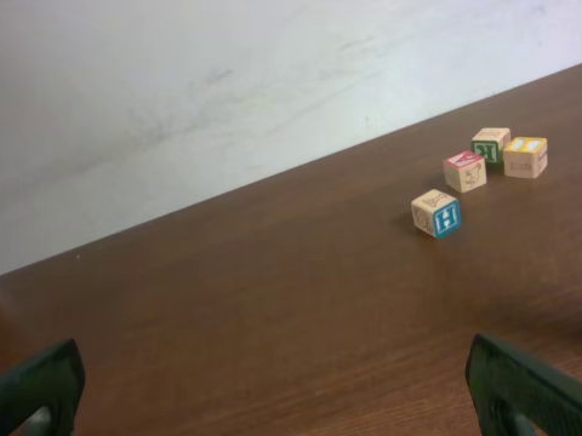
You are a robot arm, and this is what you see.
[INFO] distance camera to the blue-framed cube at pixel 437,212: 36cm
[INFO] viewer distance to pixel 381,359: 29cm
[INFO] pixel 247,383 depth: 31cm
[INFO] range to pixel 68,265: 61cm
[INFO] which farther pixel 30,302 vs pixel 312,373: Pixel 30,302
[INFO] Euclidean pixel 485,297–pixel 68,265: 58cm
